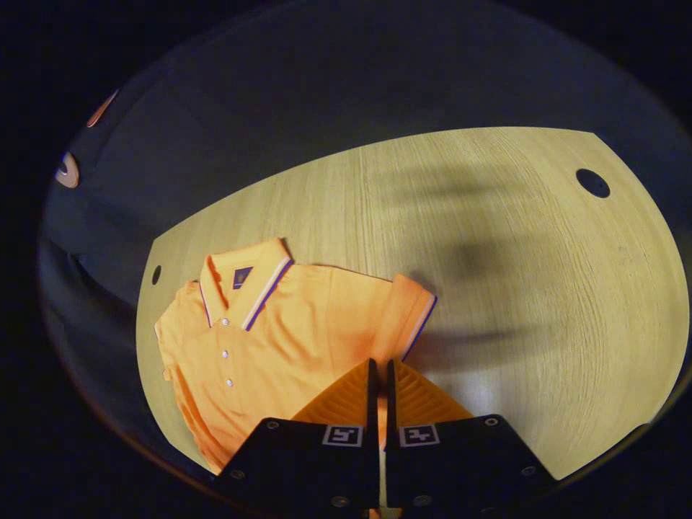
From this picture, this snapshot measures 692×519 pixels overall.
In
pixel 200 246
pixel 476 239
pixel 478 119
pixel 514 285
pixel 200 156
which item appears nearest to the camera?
pixel 514 285

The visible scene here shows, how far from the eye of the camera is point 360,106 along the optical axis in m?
0.224

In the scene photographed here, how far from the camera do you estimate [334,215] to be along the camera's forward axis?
0.261 metres

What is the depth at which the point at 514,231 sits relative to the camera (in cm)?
17.2

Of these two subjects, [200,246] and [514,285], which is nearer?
[514,285]

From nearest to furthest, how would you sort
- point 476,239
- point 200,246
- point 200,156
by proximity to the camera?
point 476,239 → point 200,156 → point 200,246

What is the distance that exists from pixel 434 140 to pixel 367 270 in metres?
0.214

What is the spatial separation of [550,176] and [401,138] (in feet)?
0.670

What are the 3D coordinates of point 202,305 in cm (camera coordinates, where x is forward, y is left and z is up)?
(28.5, 21.0, -7.2)

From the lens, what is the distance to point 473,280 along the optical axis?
173 mm

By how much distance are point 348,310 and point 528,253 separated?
0.175 meters

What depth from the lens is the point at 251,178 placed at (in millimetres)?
351

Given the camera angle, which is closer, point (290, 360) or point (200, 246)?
point (290, 360)

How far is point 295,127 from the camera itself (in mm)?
255

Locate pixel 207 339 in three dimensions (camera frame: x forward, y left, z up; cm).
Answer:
(25.4, 19.0, -11.6)

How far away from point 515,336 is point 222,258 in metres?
0.363

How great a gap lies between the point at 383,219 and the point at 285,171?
20.7cm

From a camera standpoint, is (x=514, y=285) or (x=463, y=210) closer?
(x=514, y=285)

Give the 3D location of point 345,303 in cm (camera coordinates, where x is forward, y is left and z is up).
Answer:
(20.7, 0.1, -4.5)

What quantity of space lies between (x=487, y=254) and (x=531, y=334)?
0.292 feet

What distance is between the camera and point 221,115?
0.681 feet

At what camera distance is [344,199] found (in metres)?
0.266

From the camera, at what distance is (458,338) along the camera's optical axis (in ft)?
0.522
